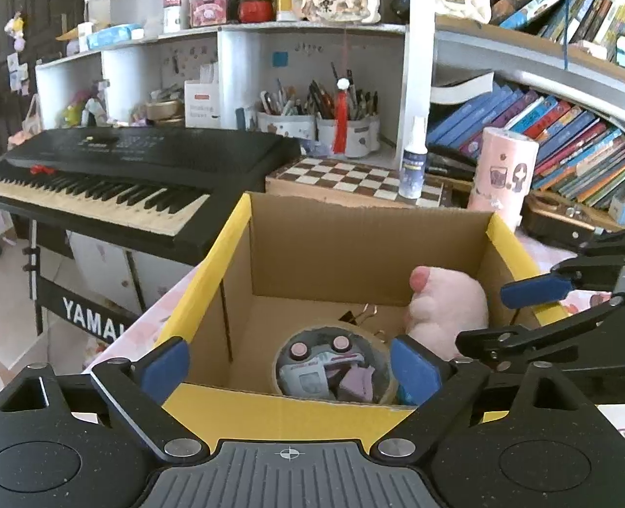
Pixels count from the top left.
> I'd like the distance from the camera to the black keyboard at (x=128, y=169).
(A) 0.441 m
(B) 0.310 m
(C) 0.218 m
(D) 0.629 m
D
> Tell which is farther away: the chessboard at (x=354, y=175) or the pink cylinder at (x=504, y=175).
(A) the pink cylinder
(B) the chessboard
B
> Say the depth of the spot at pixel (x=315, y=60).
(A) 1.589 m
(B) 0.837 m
B
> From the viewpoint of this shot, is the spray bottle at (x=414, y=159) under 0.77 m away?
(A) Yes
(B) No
A
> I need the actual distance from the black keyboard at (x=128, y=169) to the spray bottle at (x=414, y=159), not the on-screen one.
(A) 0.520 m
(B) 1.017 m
A
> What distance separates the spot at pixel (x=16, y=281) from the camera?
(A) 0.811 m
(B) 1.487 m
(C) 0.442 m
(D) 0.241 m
B
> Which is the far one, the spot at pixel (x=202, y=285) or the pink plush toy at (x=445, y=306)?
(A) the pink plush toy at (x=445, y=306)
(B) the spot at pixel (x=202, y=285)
A
